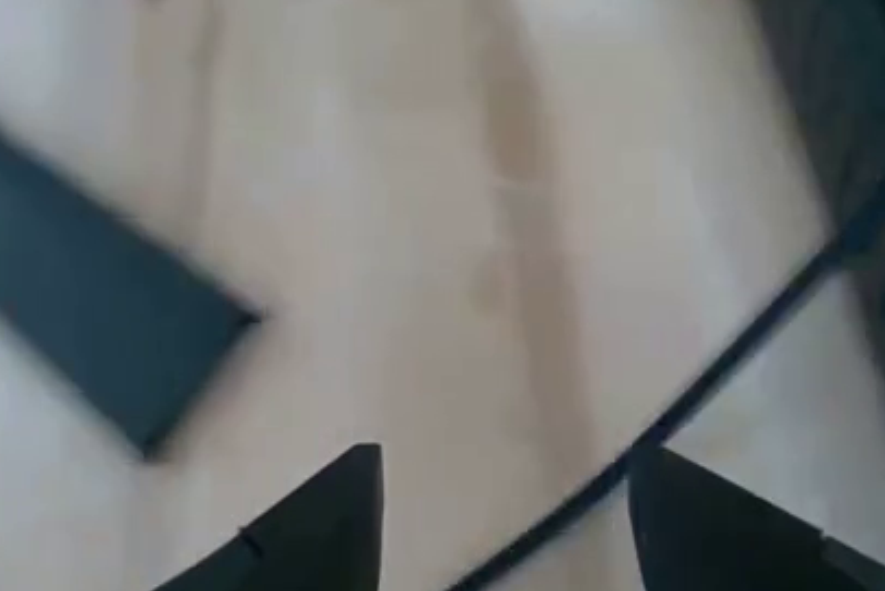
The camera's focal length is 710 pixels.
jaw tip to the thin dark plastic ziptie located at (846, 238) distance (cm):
10
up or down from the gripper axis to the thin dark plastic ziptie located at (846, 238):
up
